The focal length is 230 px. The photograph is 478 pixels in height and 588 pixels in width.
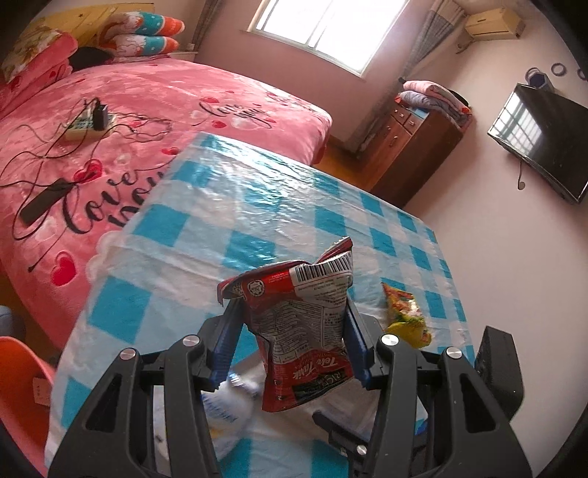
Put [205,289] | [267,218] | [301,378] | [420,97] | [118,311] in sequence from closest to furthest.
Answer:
[301,378], [118,311], [205,289], [267,218], [420,97]

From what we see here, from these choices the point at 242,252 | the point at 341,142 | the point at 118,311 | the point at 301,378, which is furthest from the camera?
the point at 341,142

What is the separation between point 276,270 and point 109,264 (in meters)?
0.194

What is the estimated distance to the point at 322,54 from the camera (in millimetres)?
1822

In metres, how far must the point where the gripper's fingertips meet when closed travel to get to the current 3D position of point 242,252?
0.138

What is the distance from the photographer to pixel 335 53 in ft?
5.983

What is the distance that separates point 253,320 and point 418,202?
1642 mm

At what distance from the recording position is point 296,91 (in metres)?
2.135

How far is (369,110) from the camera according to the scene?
6.899 feet

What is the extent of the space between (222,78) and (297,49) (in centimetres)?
135.2

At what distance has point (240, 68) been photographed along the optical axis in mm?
2010

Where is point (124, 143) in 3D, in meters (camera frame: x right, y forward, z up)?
(-0.429, 0.423, 0.247)

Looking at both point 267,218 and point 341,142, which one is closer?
point 267,218

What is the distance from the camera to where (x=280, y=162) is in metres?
0.424

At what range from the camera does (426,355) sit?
6.9 centimetres

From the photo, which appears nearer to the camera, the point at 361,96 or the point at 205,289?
the point at 205,289

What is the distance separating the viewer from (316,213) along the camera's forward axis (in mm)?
363

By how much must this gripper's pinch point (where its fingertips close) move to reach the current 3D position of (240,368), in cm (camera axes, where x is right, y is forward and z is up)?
(-4.0, 2.7, -6.9)

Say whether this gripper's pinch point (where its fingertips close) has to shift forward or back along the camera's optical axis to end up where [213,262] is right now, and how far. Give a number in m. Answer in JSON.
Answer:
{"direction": "forward", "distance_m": 0.100}

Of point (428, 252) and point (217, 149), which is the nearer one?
point (217, 149)

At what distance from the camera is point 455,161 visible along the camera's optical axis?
1.124 meters

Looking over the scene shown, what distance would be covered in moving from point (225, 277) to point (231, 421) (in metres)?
0.142

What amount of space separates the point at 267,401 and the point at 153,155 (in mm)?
541

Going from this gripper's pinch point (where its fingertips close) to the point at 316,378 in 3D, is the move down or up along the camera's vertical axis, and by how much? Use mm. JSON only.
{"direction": "down", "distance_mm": 45}

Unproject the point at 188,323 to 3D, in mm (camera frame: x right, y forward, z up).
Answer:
(-92, 179, -75)

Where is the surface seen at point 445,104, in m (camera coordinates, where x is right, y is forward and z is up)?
(1.026, 1.025, 0.901)

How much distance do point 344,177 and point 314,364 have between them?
1.959 meters
